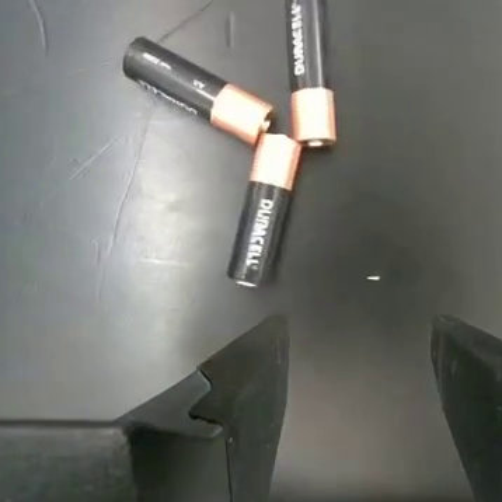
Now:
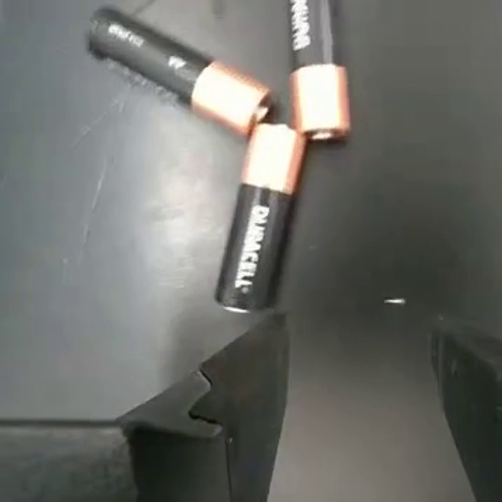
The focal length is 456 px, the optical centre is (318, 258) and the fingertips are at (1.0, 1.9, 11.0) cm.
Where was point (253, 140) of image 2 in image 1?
[260, 147]
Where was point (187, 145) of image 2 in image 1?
[203, 150]
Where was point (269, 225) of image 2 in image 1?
[273, 215]
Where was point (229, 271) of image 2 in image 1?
[240, 252]
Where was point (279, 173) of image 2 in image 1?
[281, 173]
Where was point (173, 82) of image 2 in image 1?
[194, 99]
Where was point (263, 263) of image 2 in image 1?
[268, 245]
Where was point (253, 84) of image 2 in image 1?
[260, 102]
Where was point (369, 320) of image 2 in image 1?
[354, 295]
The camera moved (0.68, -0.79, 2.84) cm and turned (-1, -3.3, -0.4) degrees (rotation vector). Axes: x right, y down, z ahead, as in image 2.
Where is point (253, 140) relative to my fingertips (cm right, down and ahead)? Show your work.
Same point in image 1: (260, 147)
Lens distortion: small
Without the rotation = (260, 147) rotated by (1, 3.3, 0.4) degrees = (287, 139)
Shift in x = 287 − 253 = 34 px
Pixels from centre = 287 − 318 = -31 px
Depth = (focal length × move right − pixels from centre × move ahead) ÷ shift = (456 × 0.68 − (-31) × 2.84) ÷ 34 = (310.08 − (-88.04)) ÷ 34 = 398.12 ÷ 34 = 11.7 cm
Right of the camera = (x − centre x) × depth ÷ focal length = (253 − 318) × 11.7 ÷ 456 = -1.7 cm
Down from the camera = (y − centre y) × depth ÷ focal length = (140 − 258) × 11.7 ÷ 456 = -3.0 cm
Offset = (right, down, depth) − fingertips = (-1.7, -3.0, 11.7) − (1.0, 1.9, 11.0) = (-2.7, -4.9, 0.7) cm
If I closed now, would that point be between the fingertips? no
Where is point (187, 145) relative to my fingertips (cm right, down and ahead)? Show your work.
Same point in image 1: (203, 150)
Lens distortion: small
Without the rotation = (203, 150) rotated by (1, 3.3, 0.4) degrees = (231, 142)
Shift in x = 231 − 187 = 44 px
Pixels from centre = 231 − 318 = -87 px
Depth = (focal length × move right − pixels from centre × move ahead) ÷ shift = (456 × 0.68 − (-87) × 2.84) ÷ 44 = (310.08 − (-247.08)) ÷ 44 = 557.16 ÷ 44 = 12.7 cm
Right of the camera = (x − centre x) × depth ÷ focal length = (187 − 318) × 12.7 ÷ 456 = -3.6 cm
Down from the camera = (y − centre y) × depth ÷ focal length = (145 − 258) × 12.7 ÷ 456 = -3.1 cm
Offset = (right, down, depth) − fingertips = (-3.6, -3.1, 12.7) − (1.0, 1.9, 11.0) = (-4.6, -5.0, 1.7) cm
If I closed now, would that point be between the fingertips? no
